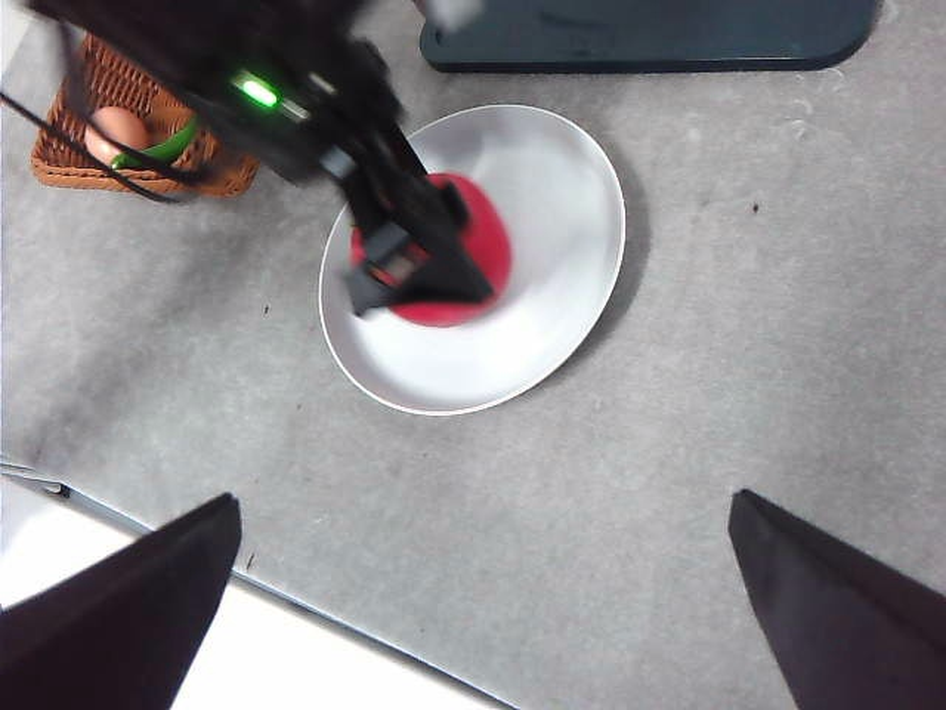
[request] How far does the camera sit from the plate @ column 562, row 194 in inches? Answer in a sentence.
[reply] The plate @ column 562, row 194 has a depth from the camera of 14.4 in.
[request] State the distance between the gripper fingertips and the tomato @ column 481, row 244. Report lengths in inches. Answer in a sentence.
[reply] From the fingertips, the distance to the tomato @ column 481, row 244 comes to 9.1 in.
[request] To line the hand up with the plate @ column 562, row 194, how far left or right, and how far up or down in inches? Answer in a sentence.
[reply] Aiming the tool tip at the plate @ column 562, row 194 without moving forward requires 1.7 in right and 0.8 in up.
